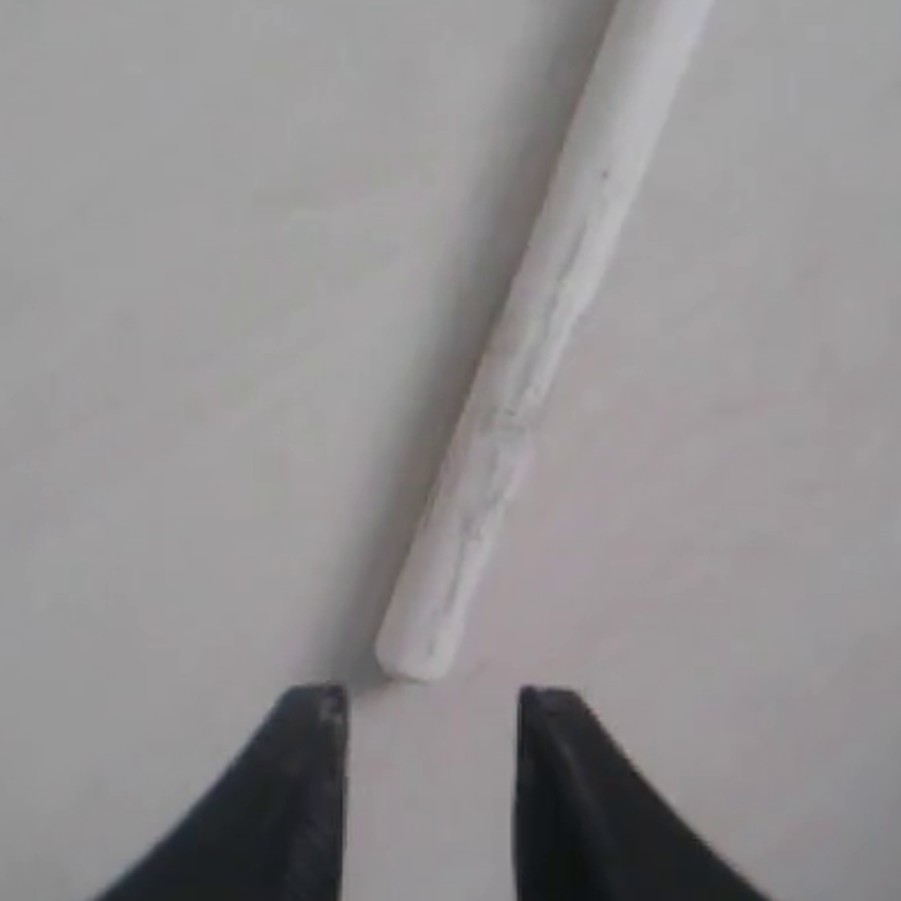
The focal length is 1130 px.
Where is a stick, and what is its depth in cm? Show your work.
Position in the image: (663, 3)
Edges: (508, 301), (574, 328)
Apparent size = √((574 - 508)² + (328 - 301)²) = 71 px
Real size ≈ 1.2 cm
Distance = focal length · real size / apparent size = 1130 · 1.2 / 71 = 19.1 cm
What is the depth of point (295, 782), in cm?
9.3
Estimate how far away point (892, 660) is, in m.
0.222
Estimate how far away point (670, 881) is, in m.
0.080
